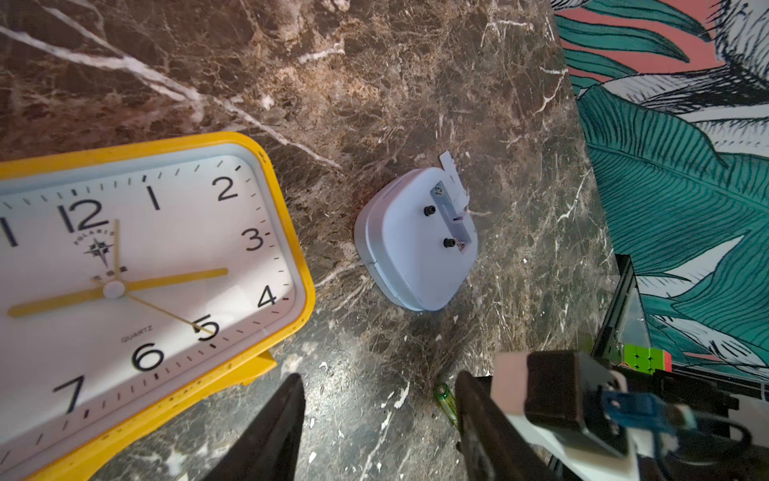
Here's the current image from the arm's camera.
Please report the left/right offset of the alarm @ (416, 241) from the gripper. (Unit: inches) right by 1.1 in
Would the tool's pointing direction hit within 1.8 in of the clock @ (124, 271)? no
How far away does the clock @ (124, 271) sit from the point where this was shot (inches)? 4.4 in
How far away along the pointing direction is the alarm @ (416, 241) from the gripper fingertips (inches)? 4.2 in
